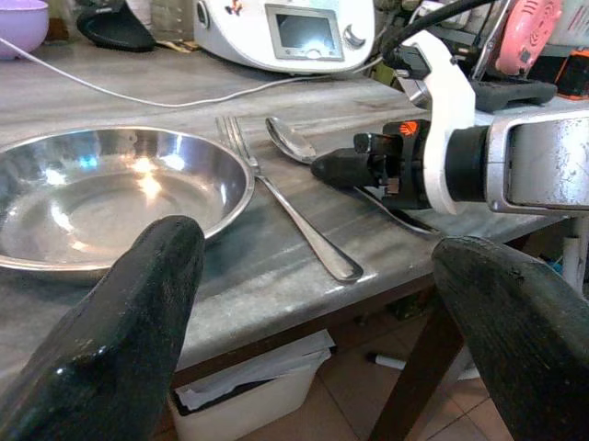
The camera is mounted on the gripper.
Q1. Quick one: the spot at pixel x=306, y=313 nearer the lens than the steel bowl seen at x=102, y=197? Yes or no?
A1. Yes

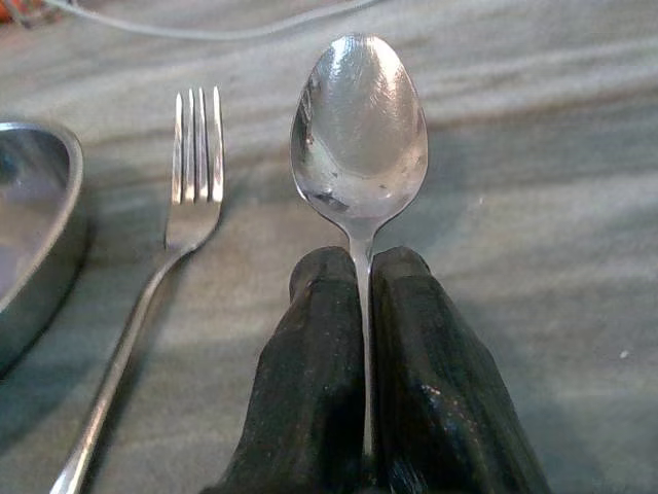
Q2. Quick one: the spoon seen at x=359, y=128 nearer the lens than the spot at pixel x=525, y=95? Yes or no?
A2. Yes

